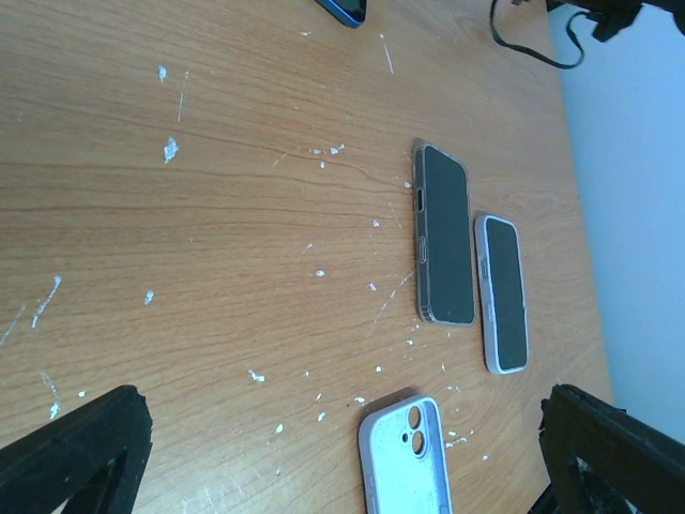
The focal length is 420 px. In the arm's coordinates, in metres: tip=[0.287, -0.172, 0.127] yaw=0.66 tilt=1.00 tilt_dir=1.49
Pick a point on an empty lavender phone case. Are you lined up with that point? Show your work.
Empty lavender phone case: at (413, 462)
Where the gripper would land if lowered straight down: (142, 386)
Error right in the image ≈ 0.188 m
Error up in the image ≈ -0.059 m
Image right, in the arm's axes = (cos(yaw), sin(yaw)) = (cos(0.66), sin(0.66)) = (0.790, 0.613)
Image up, in the arm's axes = (-sin(yaw), cos(yaw)) = (-0.613, 0.790)
Move = error right × image right + error up × image up = 0.188 × (0.790, 0.613) + (-0.059) × (-0.613, 0.790) = (0.185, 0.069) m
Goal = tip + move = (0.287, -0.172) + (0.185, 0.069) = (0.472, -0.103) m
Distance to move = √(0.185² + 0.069²) = 0.197 m
Lined up (within 0.02 m)? 0.197 ≥ 0.02, so no
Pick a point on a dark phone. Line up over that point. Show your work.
Dark phone: at (444, 237)
Where the gripper would land if lowered straight down: (142, 386)
Error right in the image ≈ 0.224 m
Error up in the image ≈ 0.110 m
Image right, in the arm's axes = (cos(yaw), sin(yaw)) = (cos(0.66), sin(0.66)) = (0.790, 0.613)
Image up, in the arm's axes = (-sin(yaw), cos(yaw)) = (-0.613, 0.790)
Move = error right × image right + error up × image up = 0.224 × (0.790, 0.613) + 0.110 × (-0.613, 0.790) = (0.110, 0.224) m
Goal = tip + move = (0.287, -0.172) + (0.110, 0.224) = (0.397, 0.052) m
Distance to move = √(0.110² + 0.224²) = 0.250 m
Already lined up (within 0.02 m)? 0.250 ≥ 0.02, so no
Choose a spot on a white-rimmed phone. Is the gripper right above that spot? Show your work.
White-rimmed phone: at (503, 296)
Where the gripper would land if lowered straight down: (142, 386)
Error right in the image ≈ 0.325 m
Error up in the image ≈ 0.070 m
Image right, in the arm's axes = (cos(yaw), sin(yaw)) = (cos(0.66), sin(0.66)) = (0.790, 0.613)
Image up, in the arm's axes = (-sin(yaw), cos(yaw)) = (-0.613, 0.790)
Move = error right × image right + error up × image up = 0.325 × (0.790, 0.613) + 0.070 × (-0.613, 0.790) = (0.214, 0.255) m
Goal = tip + move = (0.287, -0.172) + (0.214, 0.255) = (0.501, 0.083) m
Distance to move = √(0.214² + 0.255²) = 0.333 m
Lined up (within 0.02 m)? 0.333 ≥ 0.02, so no
